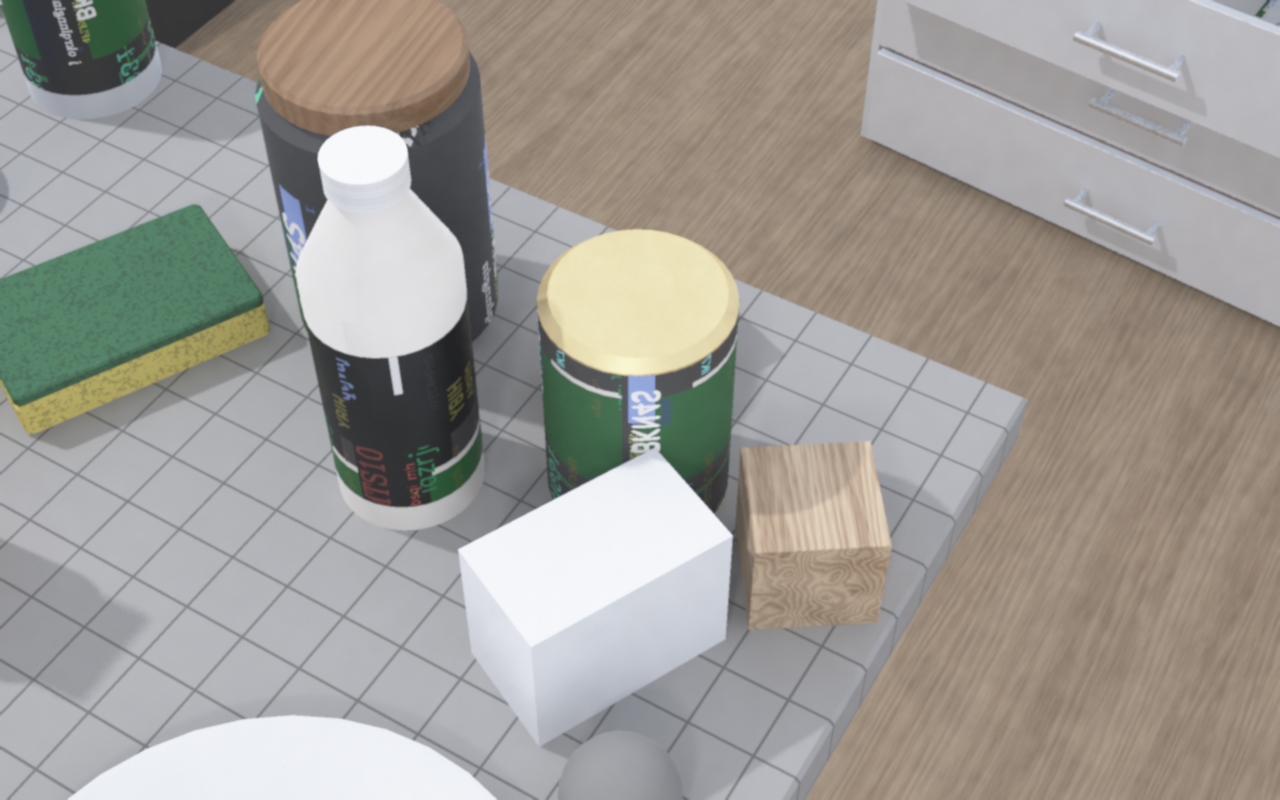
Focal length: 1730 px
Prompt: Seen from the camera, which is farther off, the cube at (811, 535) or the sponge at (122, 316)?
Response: The sponge is further.

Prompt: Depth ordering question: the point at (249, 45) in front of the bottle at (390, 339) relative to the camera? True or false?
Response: False

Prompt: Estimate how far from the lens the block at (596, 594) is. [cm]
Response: That's 59.3 cm.

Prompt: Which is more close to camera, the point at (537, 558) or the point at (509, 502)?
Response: That's the point at (537, 558).

